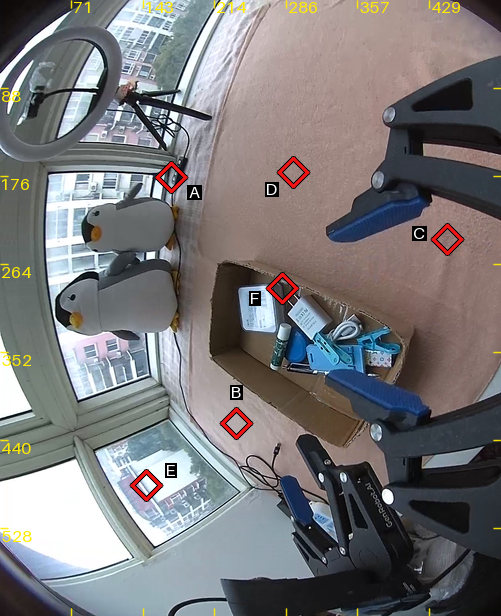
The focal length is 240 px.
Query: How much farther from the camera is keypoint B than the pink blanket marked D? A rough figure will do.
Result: 0.20 m
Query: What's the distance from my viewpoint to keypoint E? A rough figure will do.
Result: 0.46 m
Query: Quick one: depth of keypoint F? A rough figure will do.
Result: 0.33 m
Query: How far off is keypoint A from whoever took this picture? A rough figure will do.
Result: 0.49 m
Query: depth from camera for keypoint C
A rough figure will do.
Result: 0.19 m
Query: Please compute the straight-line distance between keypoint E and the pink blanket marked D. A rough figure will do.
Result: 0.80 m
